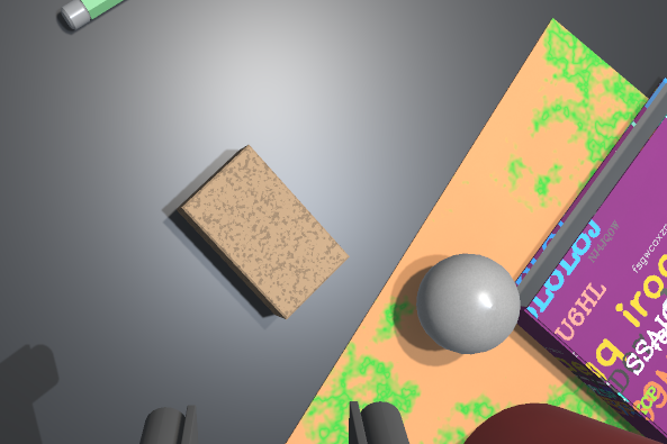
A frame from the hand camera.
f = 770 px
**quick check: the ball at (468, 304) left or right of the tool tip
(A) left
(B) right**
B

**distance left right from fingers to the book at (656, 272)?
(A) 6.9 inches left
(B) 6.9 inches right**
B

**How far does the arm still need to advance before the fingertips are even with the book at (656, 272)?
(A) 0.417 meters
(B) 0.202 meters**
B

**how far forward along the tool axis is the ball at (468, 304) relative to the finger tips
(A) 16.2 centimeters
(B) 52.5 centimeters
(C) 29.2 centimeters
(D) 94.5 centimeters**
A

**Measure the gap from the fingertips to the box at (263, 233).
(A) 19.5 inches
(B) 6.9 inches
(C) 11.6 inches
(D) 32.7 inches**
B

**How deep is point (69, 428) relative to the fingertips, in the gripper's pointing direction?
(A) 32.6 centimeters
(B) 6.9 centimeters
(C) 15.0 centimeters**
C

